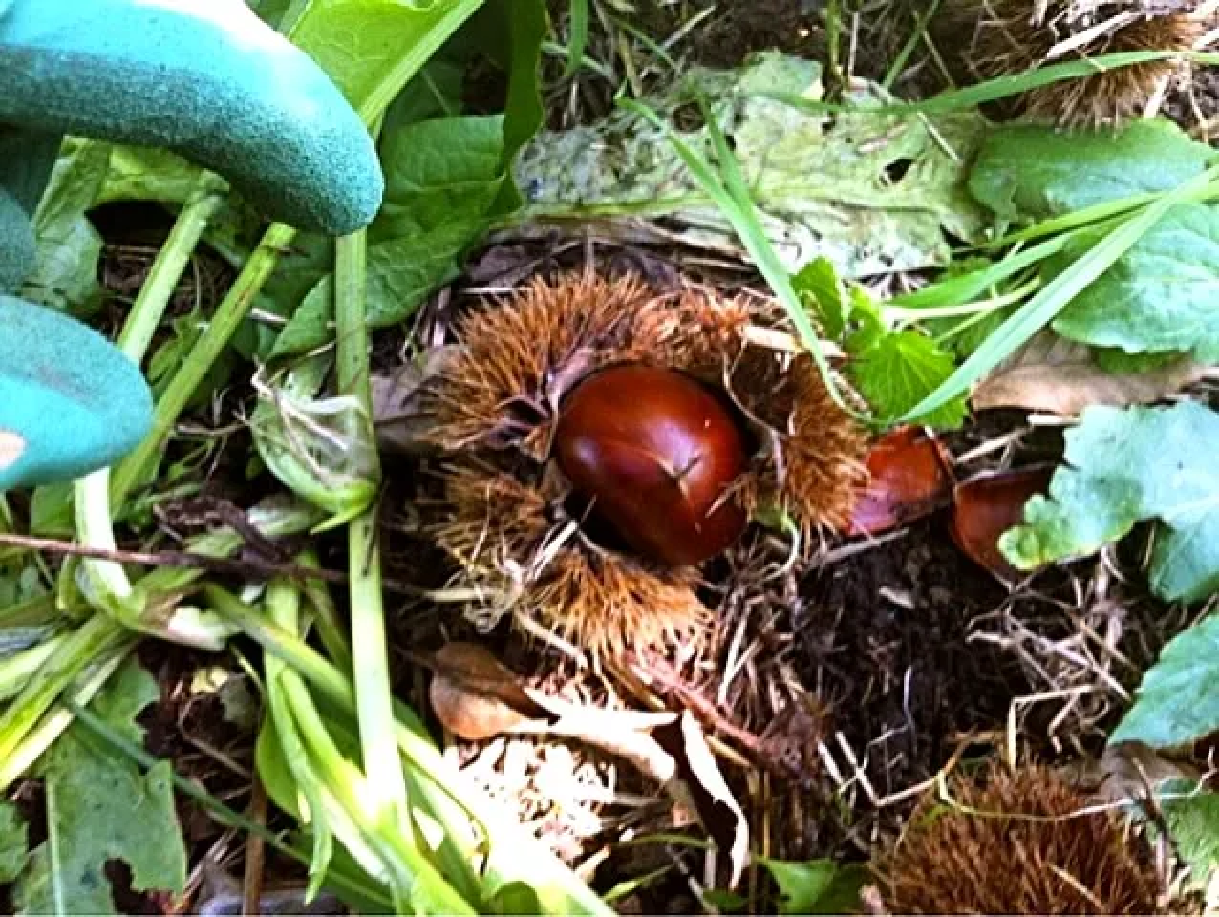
Seen from the camera, the broad green leaf at column 780, row 165 lies at a depth of 36 cm.
The actual distance between the dry brown leaf at column 1074, row 381 and the broad green leaf at column 780, row 165 is close to 6 cm.
From the viewpoint of this photo, the dry brown leaf at column 1074, row 381 is 35 cm away.
As the crow flies, the plant stem at column 363, row 554 to the chestnut at column 654, row 461 is 5 cm.
The distance from the camera to the chestnut at column 654, row 461 comes out to 32 cm.
